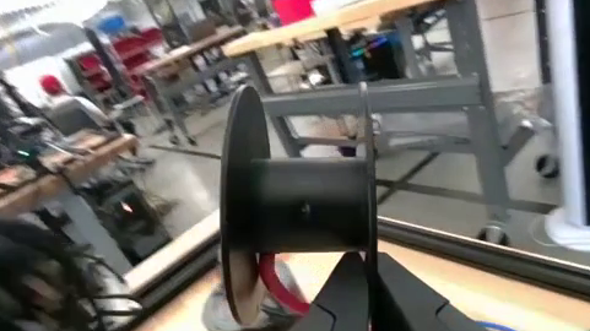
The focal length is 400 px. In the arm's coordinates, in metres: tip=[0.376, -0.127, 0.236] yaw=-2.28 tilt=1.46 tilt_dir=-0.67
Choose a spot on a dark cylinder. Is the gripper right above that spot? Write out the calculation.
Dark cylinder: at (308, 209)
Where the gripper would land: below the image
Error right in the image: about -0.010 m
Error up in the image: about 0.016 m
Image right, in the arm's axes = (cos(yaw), sin(yaw)) = (cos(-2.28), sin(-2.28)) = (-0.651, -0.759)
Image up, in the arm's axes = (-sin(yaw), cos(yaw)) = (0.759, -0.651)
Move = error right * image right + error up * image up = -0.010 * (-0.651, -0.759) + 0.016 * (0.759, -0.651) = (0.019, -0.003) m
Goal = tip + move = (0.376, -0.127) + (0.019, -0.003) = (0.395, -0.130) m
Length of the move = sqrt(0.019^2 + (-0.003)^2) = 0.019 m
Lined up (within 0.02 m)? 0.019 < 0.02, so yes
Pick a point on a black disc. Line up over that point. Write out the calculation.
Black disc: at (245, 147)
Where the gripper would land: below the image
Error right in the image: about -0.023 m
Error up in the image: about 0.028 m
Image right, in the arm's axes = (cos(yaw), sin(yaw)) = (cos(-2.28), sin(-2.28)) = (-0.651, -0.759)
Image up, in the arm's axes = (-sin(yaw), cos(yaw)) = (0.759, -0.651)
Move = error right * image right + error up * image up = -0.023 * (-0.651, -0.759) + 0.028 * (0.759, -0.651) = (0.036, -0.001) m
Goal = tip + move = (0.376, -0.127) + (0.036, -0.001) = (0.412, -0.128) m
Length of the move = sqrt(0.036^2 + (-0.001)^2) = 0.036 m
Lined up before moving (within 0.02 m)? 0.036 >= 0.02, so no
